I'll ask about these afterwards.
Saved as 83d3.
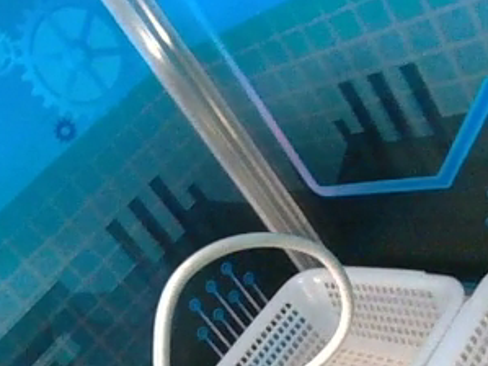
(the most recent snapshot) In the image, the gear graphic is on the left.
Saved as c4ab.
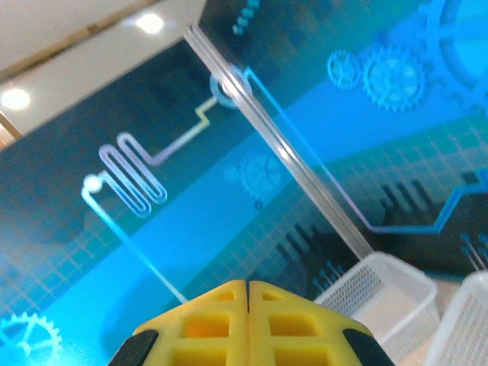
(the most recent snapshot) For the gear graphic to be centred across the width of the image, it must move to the left.
